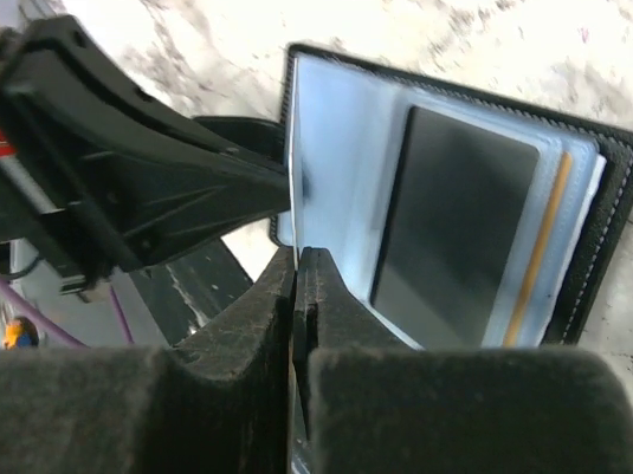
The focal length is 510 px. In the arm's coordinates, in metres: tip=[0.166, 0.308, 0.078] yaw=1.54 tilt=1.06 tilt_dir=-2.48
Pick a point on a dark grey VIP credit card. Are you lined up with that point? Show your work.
Dark grey VIP credit card: at (467, 167)
Where the gripper would land if lowered straight down: (429, 227)
Offset right in the image ≈ 0.016 m
Offset up in the image ≈ 0.024 m
Image right, in the arm's axes = (cos(yaw), sin(yaw)) = (cos(1.54), sin(1.54)) = (0.031, 1.000)
Image up, in the arm's axes = (-sin(yaw), cos(yaw)) = (-1.000, 0.031)
Move = offset right × image right + offset up × image up = 0.016 × (0.031, 1.000) + 0.024 × (-1.000, 0.031) = (-0.024, 0.017) m
New position = tip + move = (0.166, 0.308) + (-0.024, 0.017) = (0.142, 0.325) m
Distance to move = √((-0.024)² + 0.017²) = 0.029 m
Lined up (within 0.02 m)? 0.029 ≥ 0.02, so no
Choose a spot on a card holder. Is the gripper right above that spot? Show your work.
Card holder: at (624, 145)
Where the gripper would land if lowered straight down: (429, 227)
Offset right in the image ≈ 0.063 m
Offset up in the image ≈ 0.032 m
Image right, in the arm's axes = (cos(yaw), sin(yaw)) = (cos(1.54), sin(1.54)) = (0.031, 1.000)
Image up, in the arm's axes = (-sin(yaw), cos(yaw)) = (-1.000, 0.031)
Move = offset right × image right + offset up × image up = 0.063 × (0.031, 1.000) + 0.032 × (-1.000, 0.031) = (-0.030, 0.064) m
New position = tip + move = (0.166, 0.308) + (-0.030, 0.064) = (0.136, 0.372) m
Distance to move = √((-0.030)² + 0.064²) = 0.071 m
Lined up (within 0.02 m)? 0.071 ≥ 0.02, so no
